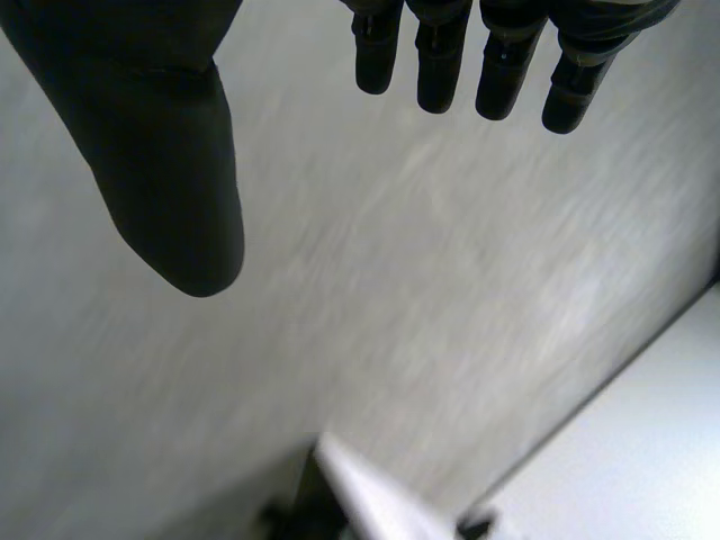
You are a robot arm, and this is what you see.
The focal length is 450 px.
- Checking: how far is point x=117, y=466 from my camera right now (feet)? A rough figure will do. Format: JSON
- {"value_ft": 3}
- Is point x=522, y=309 nearer than 7.2 feet to the camera or not? Format: JSON
- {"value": true}
- Along the viewing direction, how far away is point x=678, y=155 (feet)? A rough figure will do. Format: JSON
- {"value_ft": 4}
